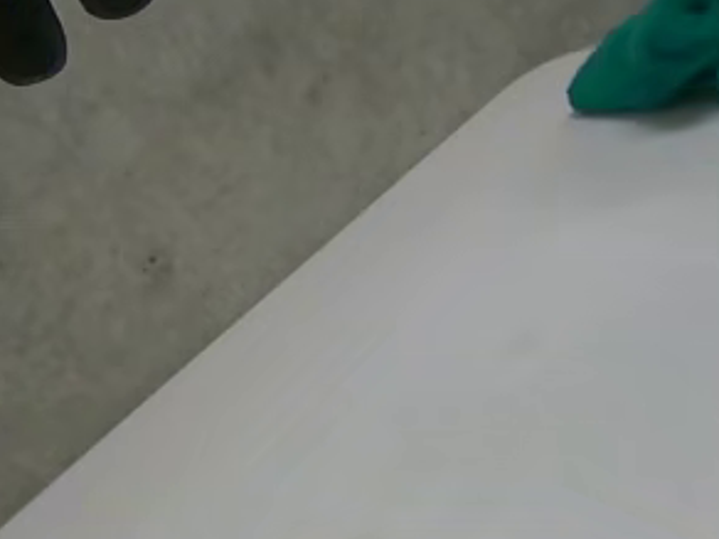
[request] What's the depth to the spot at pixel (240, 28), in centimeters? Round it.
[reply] About 78 cm.
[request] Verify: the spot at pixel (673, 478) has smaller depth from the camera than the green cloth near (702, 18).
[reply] Yes.
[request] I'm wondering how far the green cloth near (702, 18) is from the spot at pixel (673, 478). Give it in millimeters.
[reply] About 373 mm.
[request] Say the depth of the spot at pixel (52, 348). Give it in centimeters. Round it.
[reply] About 68 cm.
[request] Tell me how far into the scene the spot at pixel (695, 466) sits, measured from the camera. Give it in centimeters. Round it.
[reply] About 31 cm.
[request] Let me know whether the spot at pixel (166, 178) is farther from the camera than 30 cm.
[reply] Yes.
